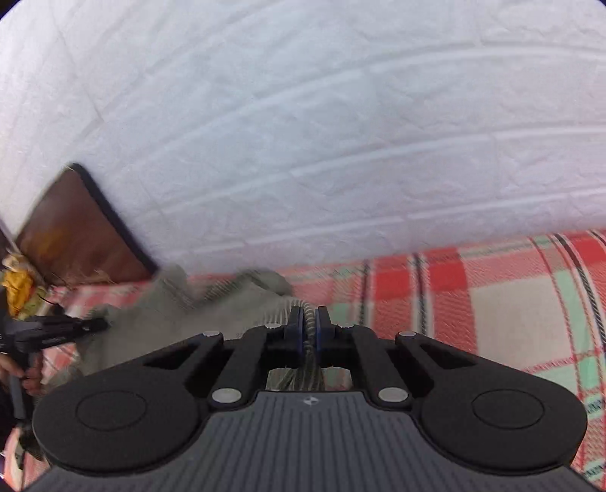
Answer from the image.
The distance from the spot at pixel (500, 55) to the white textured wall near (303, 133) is 18.3 cm.
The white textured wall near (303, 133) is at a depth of 23.7 cm.
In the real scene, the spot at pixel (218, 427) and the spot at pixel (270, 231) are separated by 28.6 cm, point to point.
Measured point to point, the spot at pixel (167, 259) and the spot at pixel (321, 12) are 39.5 cm apart.
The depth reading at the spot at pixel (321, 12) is 16.0 cm.
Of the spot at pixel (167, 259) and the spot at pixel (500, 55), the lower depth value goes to the spot at pixel (500, 55).
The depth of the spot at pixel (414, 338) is 8.6 cm.
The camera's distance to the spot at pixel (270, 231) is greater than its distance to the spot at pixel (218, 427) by 28.1 cm.
